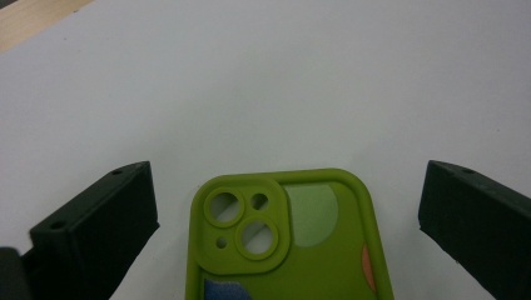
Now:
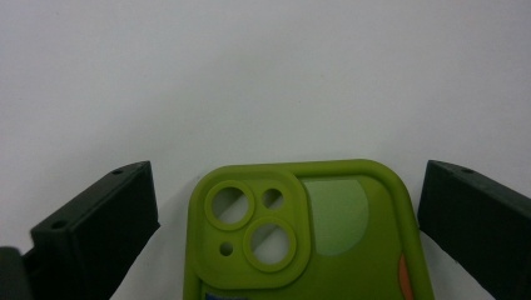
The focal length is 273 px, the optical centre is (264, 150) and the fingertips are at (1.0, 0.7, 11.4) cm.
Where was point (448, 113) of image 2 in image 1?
[413, 126]
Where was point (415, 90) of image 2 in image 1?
[385, 108]
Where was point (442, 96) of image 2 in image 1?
[409, 113]
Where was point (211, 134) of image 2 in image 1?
[209, 149]
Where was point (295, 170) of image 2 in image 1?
[278, 177]
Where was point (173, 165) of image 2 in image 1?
[178, 175]
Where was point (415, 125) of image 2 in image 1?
[383, 138]
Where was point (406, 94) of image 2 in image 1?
[377, 111]
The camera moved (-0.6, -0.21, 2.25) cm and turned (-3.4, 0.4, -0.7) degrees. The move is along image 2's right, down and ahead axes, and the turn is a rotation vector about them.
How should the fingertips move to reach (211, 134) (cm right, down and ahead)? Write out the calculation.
Match in image 1: (209, 149)
Lens distortion: small
Without the rotation = (209, 149) rotated by (3.4, -0.4, 0.7) degrees = (207, 132)
Parallax in x = 207 - 211 = -4 px, too small to triangulate
Estimated depth ≈ 12.5 cm
Right of the camera = (x - centre x) × depth / focal length = (211 - 264) × 12.5 / 273 = -2.4 cm
Down from the camera = (y - centre y) × depth / focal length = (134 - 150) × 12.5 / 273 = -0.7 cm
Offset = (right, down, depth) - fingertips = (-2.4, -0.7, 12.5) - (1.0, 0.7, 11.4) = (-3.4, -1.4, 1.1) cm
Between the fingers? no
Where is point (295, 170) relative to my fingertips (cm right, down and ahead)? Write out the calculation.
Match in image 1: (278, 177)
Lens distortion: small
Without the rotation = (278, 177) rotated by (3.4, -0.4, 0.7) degrees = (276, 161)
Parallax in x = 276 - 295 = -19 px
Pixels from centre = 276 - 264 = 12 px
Depth = (focal length × move right - pixels from centre × move ahead) / parallax = (273 × (-0.6) - 12 × 2.25) / (-19) = (-163.8 - 27) / (-19) = -190.8 / (-19) = 10.0 cm
Right of the camera = (x - centre x) × depth / focal length = (295 - 264) × 10.0 / 273 = 1.1 cm
Down from the camera = (y - centre y) × depth / focal length = (170 - 150) × 10.0 / 273 = 0.7 cm
Offset = (right, down, depth) - fingertips = (1.1, 0.7, 10.0) - (1.0, 0.7, 11.4) = (0.1, 0.0, -1.4) cm
Between the fingers? yes
